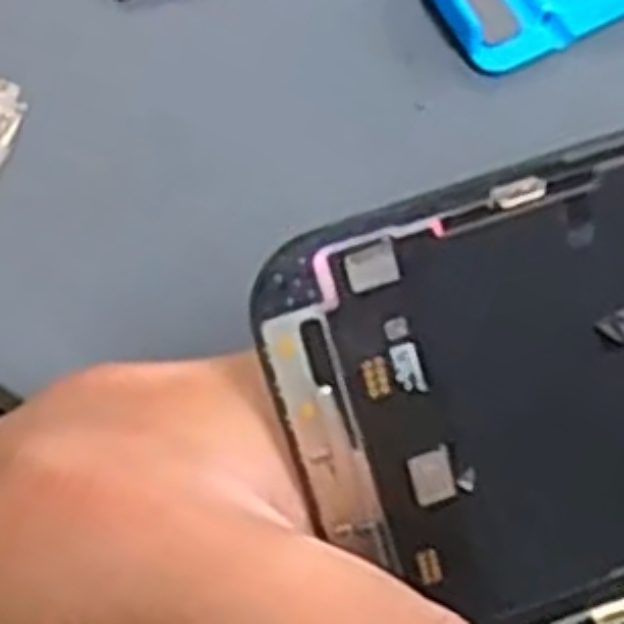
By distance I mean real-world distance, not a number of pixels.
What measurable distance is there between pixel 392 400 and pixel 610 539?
0.042 metres

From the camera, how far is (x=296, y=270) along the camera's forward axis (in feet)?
0.523

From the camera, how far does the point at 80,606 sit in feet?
0.506

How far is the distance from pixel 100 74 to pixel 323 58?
44 millimetres

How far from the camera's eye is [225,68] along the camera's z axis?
260 millimetres

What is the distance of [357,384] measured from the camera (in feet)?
0.554

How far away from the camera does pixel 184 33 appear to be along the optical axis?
0.263 meters

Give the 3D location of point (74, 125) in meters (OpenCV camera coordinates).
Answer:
(-0.046, -0.037, 0.257)

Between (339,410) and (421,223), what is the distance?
0.090 feet

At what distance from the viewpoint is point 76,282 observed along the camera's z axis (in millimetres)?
246

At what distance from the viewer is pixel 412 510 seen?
0.587ft

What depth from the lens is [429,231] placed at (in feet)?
0.528

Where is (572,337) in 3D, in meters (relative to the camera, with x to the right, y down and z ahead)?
(0.034, 0.003, 0.172)

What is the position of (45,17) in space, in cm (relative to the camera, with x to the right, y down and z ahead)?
(-5.4, -6.0, 26.6)

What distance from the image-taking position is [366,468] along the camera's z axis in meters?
0.174

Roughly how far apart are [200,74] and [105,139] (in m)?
0.023

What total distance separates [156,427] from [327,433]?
22 mm
